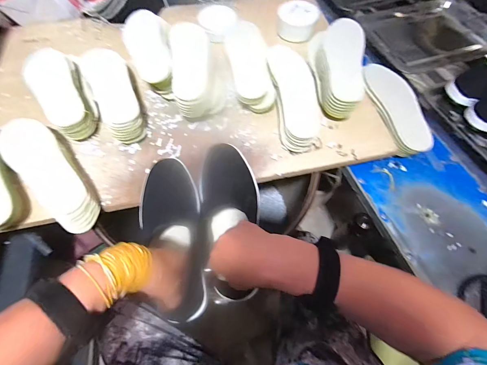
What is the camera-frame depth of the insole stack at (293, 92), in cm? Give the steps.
Opposite edges: (284, 45), (303, 152)
True size across the line of sight ≈ 24.5 cm
Apparent size = sqrt((303 - 284)^2 + (152 - 45)^2) = 109 px
Focal length ≈ 250 px
Distance = focal length * true size / apparent size = 250 * 24.5 / 109 = 56.2 cm
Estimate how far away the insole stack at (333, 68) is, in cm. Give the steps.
Opposite edges: (338, 18), (337, 119)
True size across the line of sight ≈ 23.1 cm
Apparent size = sqrt((338 - 337)^2 + (119 - 18)^2) = 101 px
Distance = focal length * true size / apparent size = 250 * 23.1 / 101 = 57.2 cm
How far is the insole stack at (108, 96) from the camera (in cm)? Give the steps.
Opposite edges: (96, 48), (136, 142)
True size across the line of sight ≈ 22.4 cm
Apparent size = sqrt((136 - 96)^2 + (142 - 48)^2) = 102 px
Distance = focal length * true size / apparent size = 250 * 22.4 / 102 = 54.9 cm
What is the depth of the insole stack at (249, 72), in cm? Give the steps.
Opposite edges: (238, 20), (263, 113)
True size across the line of sight ≈ 22.6 cm
Apparent size = sqrt((263 - 238)^2 + (113 - 20)^2) = 96 px
Distance = focal length * true size / apparent size = 250 * 22.6 / 96 = 58.9 cm
